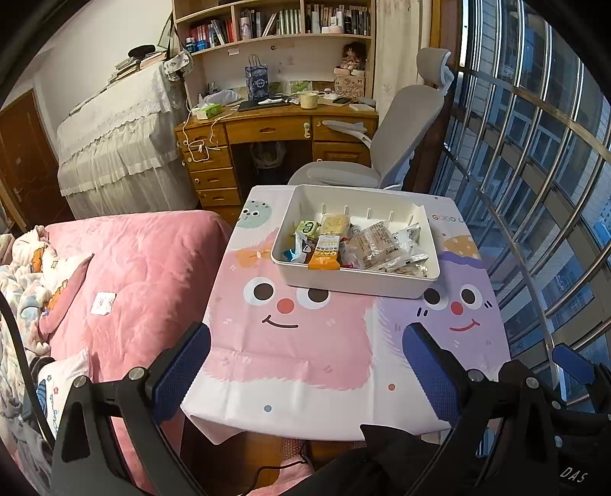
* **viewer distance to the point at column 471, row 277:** 0.46 m
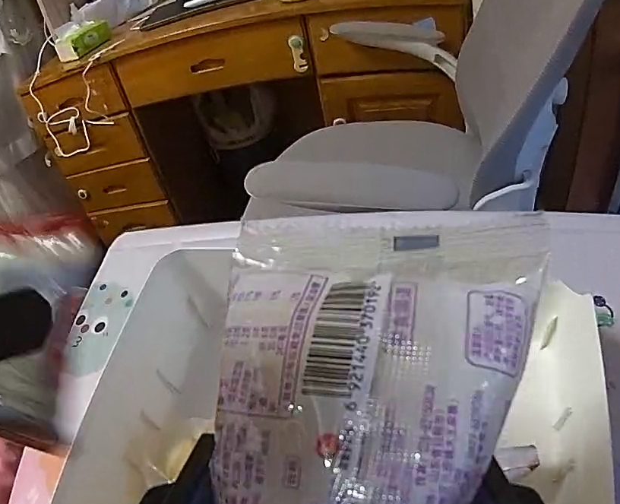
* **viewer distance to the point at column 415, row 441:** 0.09 m
